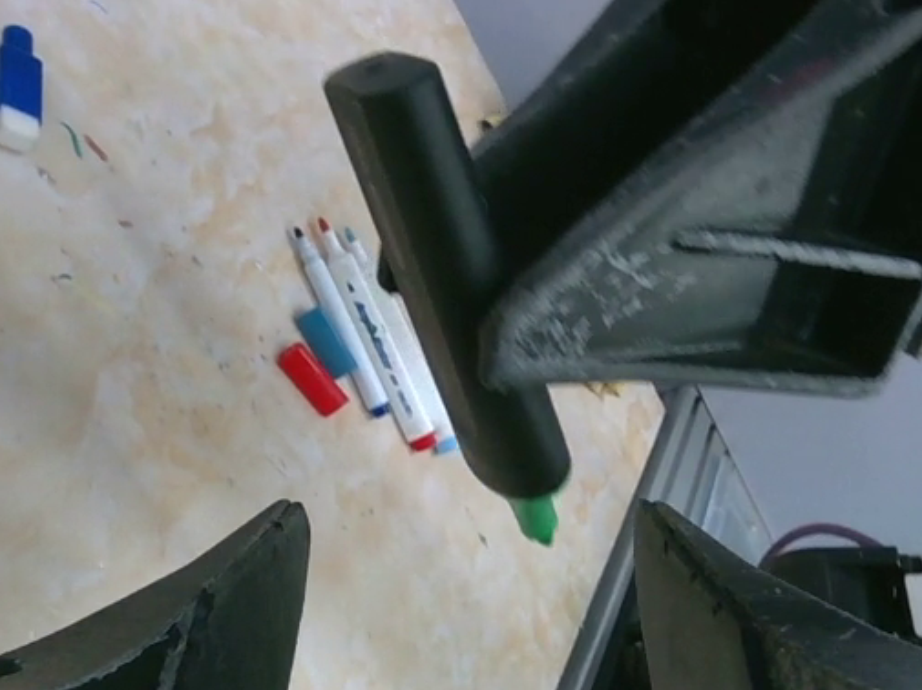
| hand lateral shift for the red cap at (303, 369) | 65 mm left |
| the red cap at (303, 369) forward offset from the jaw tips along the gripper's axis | 134 mm |
